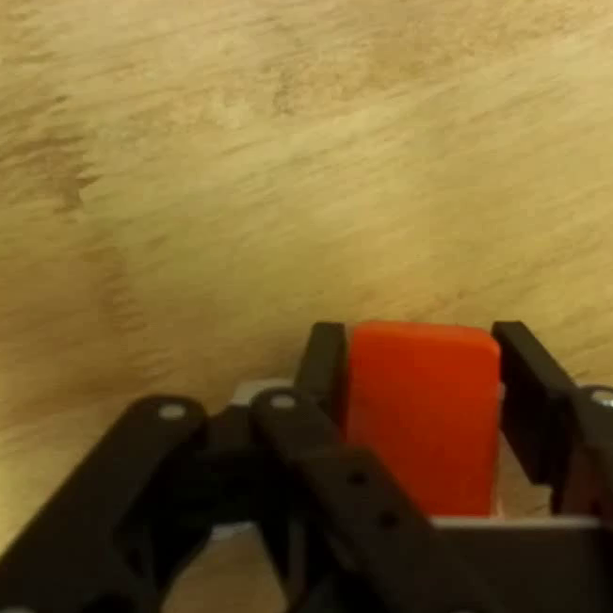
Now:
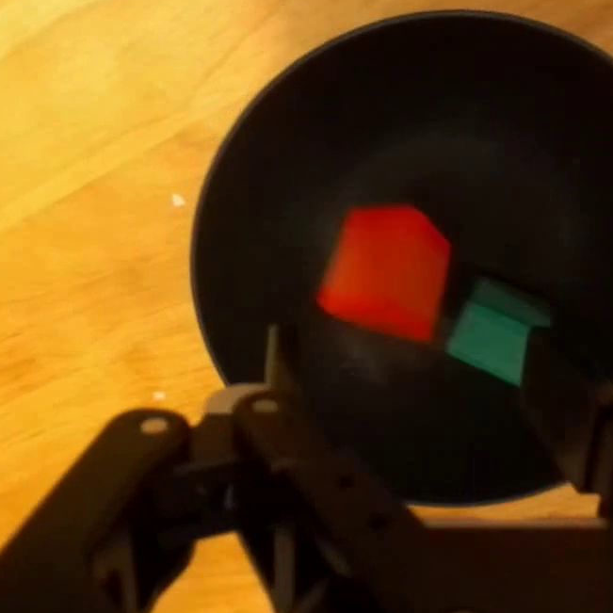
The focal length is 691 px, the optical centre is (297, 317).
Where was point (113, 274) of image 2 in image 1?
out of view
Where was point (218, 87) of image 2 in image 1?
out of view
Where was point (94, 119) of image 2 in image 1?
out of view
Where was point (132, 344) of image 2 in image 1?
out of view
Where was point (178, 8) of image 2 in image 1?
out of view
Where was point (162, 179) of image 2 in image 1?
out of view
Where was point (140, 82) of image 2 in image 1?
out of view
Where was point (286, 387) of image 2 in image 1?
on the gripper
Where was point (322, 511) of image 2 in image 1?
on the gripper
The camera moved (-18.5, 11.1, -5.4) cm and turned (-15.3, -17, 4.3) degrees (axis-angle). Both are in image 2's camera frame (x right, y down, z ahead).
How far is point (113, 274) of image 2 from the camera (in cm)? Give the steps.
In image 1: out of view, so can't triangulate
Depth by eye ≈ 32.2 cm
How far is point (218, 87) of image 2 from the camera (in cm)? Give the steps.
In image 1: out of view, so can't triangulate
Depth by eye ≈ 28.3 cm
